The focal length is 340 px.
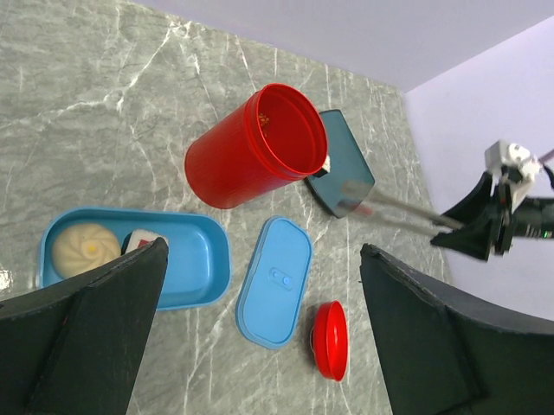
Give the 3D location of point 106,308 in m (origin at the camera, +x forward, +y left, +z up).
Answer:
(0.098, 0.049, -0.029)

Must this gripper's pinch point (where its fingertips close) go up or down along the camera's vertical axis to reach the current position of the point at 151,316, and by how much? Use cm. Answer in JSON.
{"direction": "down", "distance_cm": 2.4}

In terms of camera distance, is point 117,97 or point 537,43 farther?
point 537,43

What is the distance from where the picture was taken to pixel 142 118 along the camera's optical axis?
1.370 ft

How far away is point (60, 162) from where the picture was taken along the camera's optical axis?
34.6 centimetres

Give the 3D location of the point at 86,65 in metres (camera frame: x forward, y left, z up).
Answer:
(0.387, 0.219, 0.167)

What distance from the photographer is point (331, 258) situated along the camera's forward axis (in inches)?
23.07

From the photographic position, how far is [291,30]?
602 millimetres

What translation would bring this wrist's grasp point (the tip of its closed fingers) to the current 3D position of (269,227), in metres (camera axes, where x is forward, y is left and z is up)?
(0.346, 0.003, -0.009)

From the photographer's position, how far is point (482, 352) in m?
0.061

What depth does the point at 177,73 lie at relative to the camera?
1.536 ft

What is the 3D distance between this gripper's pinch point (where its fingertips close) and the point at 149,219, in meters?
0.262

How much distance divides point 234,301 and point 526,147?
0.784 m

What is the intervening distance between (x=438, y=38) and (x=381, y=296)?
81.5 cm

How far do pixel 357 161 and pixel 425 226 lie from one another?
7.56 inches

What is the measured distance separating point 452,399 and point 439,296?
0.95 inches

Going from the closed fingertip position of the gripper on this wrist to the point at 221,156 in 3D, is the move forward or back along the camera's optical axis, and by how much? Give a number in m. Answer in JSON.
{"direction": "forward", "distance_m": 0.232}

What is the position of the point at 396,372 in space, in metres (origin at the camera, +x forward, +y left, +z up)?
(0.104, -0.038, -0.051)

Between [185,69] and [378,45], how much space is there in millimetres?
446

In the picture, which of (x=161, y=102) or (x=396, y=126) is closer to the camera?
(x=161, y=102)

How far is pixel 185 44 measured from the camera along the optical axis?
48.9 centimetres

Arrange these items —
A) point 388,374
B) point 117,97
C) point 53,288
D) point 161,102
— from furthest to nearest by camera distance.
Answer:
point 161,102, point 117,97, point 388,374, point 53,288

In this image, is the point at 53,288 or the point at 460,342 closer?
the point at 460,342

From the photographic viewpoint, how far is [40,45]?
0.359 metres

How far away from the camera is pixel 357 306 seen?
1.978ft

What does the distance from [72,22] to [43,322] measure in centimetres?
43.9

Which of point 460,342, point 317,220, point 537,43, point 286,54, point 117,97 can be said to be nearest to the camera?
point 460,342
